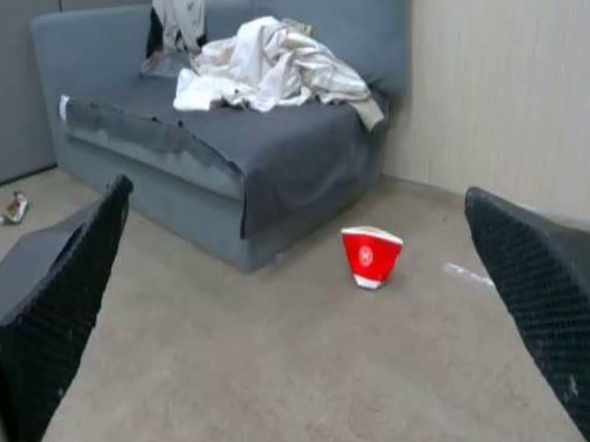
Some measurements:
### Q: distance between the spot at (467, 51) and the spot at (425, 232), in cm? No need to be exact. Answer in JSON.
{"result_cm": 46}

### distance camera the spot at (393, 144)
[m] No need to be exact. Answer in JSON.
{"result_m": 1.51}

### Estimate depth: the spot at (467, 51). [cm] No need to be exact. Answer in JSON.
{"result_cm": 128}

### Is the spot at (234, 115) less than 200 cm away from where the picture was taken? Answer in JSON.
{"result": true}

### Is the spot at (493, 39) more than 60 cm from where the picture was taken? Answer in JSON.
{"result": true}

